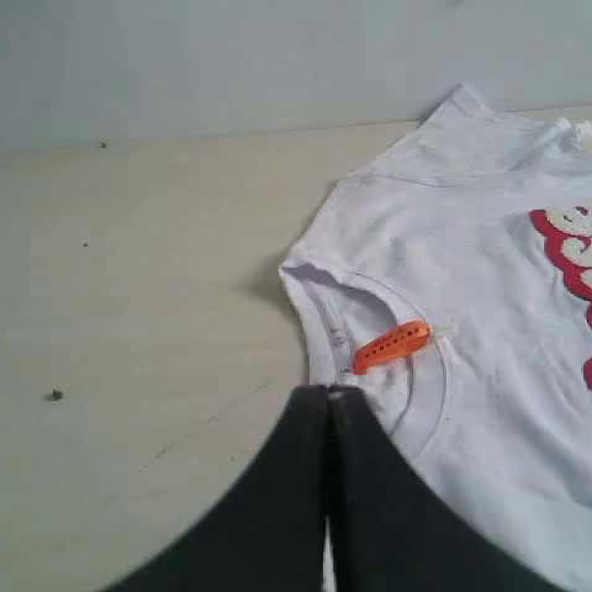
Which side of the frame, left or right, is free of the collar?

left

Which half of the picture (left or right) would you mask so that the collar stays visible?

left

